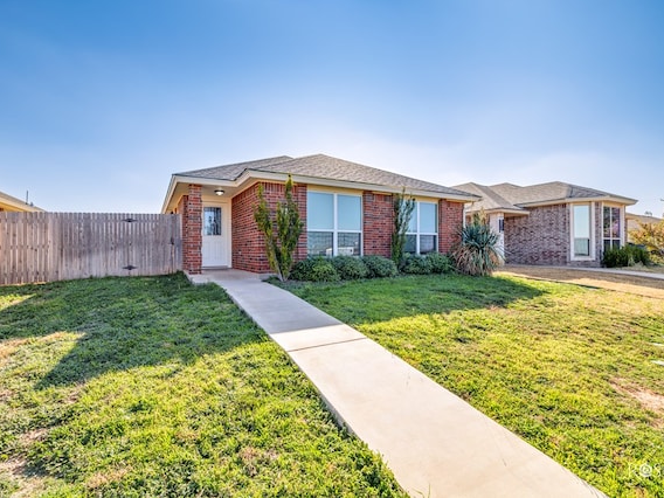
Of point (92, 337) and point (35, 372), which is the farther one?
point (92, 337)

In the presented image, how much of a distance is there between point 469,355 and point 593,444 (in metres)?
1.58

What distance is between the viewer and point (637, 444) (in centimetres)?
244

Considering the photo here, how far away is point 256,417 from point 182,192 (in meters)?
9.50

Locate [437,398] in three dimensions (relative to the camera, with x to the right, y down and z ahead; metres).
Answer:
(0.97, 1.37, 2.88)

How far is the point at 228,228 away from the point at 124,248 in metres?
3.70

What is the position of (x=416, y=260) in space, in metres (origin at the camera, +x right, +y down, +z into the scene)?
(2.91, 0.38, 10.81)

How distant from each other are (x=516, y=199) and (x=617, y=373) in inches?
701

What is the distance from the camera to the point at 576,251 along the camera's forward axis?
1684 centimetres

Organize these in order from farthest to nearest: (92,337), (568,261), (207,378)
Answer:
(568,261) → (92,337) → (207,378)

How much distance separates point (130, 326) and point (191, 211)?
16.9 ft

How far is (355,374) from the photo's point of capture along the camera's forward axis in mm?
3233

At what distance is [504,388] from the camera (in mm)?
3177

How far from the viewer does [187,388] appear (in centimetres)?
284

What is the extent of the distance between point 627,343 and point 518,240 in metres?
15.7

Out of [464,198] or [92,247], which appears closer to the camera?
[92,247]

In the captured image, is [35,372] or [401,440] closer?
[401,440]

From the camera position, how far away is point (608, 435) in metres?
2.52

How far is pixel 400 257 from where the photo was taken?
10769 millimetres

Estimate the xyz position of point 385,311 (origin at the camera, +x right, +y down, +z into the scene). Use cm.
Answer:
(96, 114, 569)

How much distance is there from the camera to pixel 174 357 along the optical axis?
3.55 meters

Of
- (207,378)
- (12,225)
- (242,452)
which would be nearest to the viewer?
(242,452)

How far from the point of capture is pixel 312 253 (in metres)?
9.58
